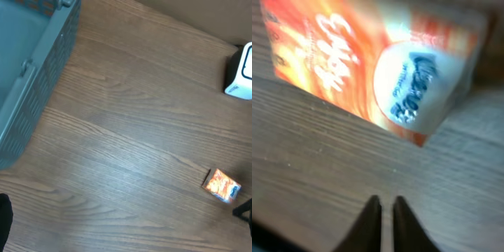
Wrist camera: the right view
From the wrist camera view, how far is the orange box @ (373, 63) from the fingertips? No need to be exact.
approximately 6 centimeters
